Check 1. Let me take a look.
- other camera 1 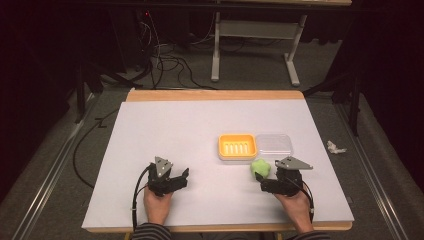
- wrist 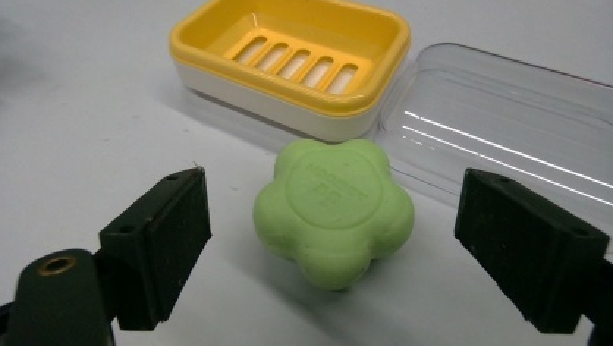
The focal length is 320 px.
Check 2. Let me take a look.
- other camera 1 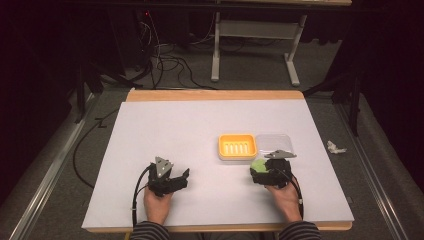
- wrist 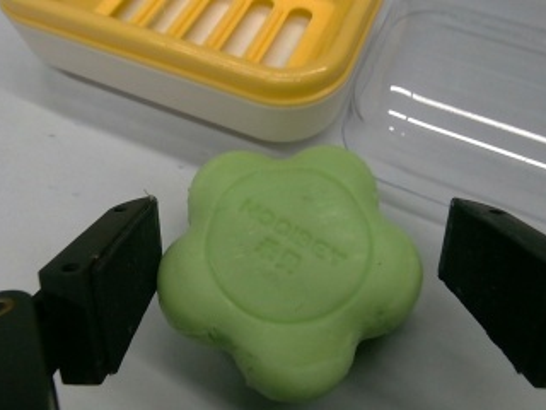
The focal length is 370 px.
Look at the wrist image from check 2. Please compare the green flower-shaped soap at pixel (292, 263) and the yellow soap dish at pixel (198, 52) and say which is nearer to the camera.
The green flower-shaped soap.
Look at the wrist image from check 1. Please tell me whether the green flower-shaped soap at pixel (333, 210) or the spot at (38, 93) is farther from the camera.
The spot at (38, 93).
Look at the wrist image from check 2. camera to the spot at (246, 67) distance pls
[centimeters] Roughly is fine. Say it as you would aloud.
Eleven centimetres.
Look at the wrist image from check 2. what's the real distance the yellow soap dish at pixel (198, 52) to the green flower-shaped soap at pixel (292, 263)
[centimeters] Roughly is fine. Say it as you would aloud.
Seven centimetres.
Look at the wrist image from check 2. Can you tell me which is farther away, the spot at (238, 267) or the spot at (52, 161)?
The spot at (52, 161).
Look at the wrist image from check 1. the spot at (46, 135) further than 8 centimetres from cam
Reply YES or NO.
YES.
